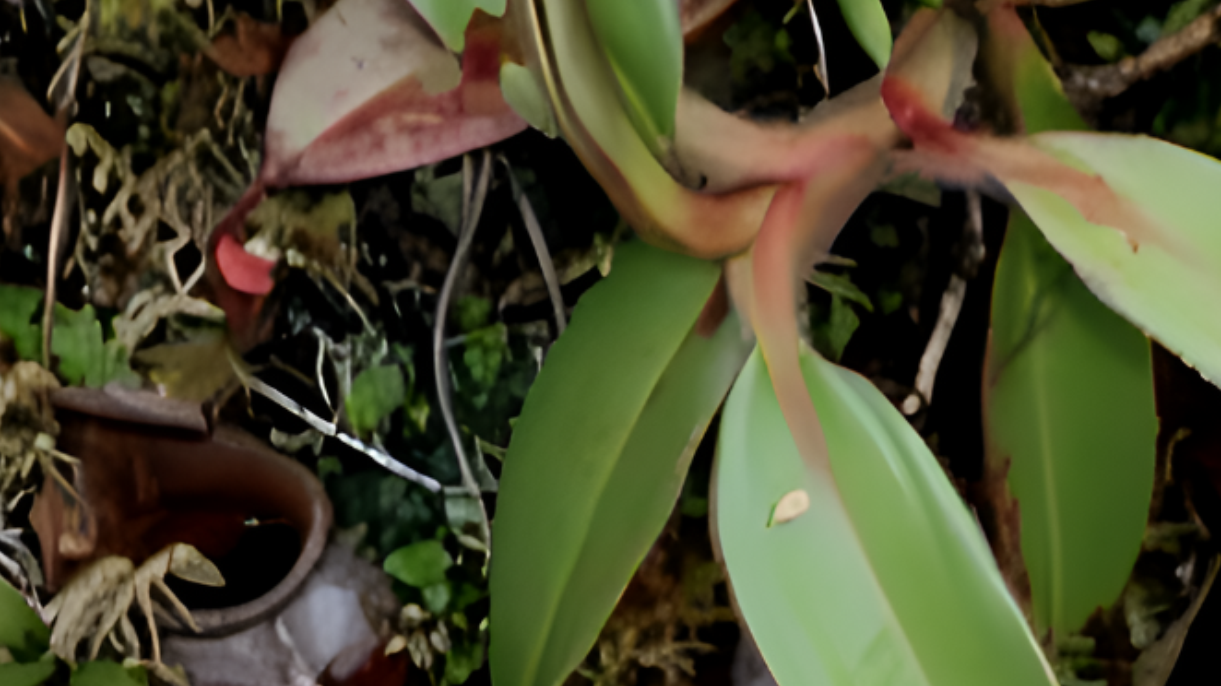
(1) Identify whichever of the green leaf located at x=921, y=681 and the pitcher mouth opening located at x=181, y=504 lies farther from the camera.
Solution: The pitcher mouth opening
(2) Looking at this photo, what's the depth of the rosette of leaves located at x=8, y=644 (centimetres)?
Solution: Roughly 45.1 cm
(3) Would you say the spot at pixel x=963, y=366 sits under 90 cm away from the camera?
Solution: Yes
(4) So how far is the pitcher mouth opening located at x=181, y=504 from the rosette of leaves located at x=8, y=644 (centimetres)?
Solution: Roughly 5.0 cm
